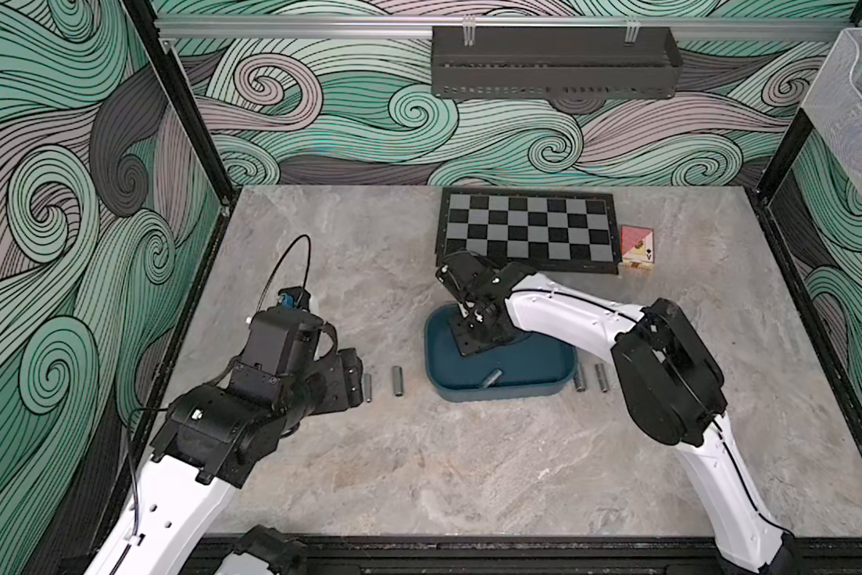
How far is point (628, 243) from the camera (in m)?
1.121
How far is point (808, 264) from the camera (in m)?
1.132
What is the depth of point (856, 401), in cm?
98.0
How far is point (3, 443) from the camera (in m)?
0.683
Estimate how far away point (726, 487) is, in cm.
60.8
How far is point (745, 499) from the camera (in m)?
0.617
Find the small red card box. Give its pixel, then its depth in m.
(637, 243), 1.119 m
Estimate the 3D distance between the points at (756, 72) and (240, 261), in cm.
105.0
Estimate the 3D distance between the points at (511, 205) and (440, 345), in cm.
34.0
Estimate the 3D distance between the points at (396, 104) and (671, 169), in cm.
61.0
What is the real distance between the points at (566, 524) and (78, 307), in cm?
76.4
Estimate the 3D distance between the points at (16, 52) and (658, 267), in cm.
105.4
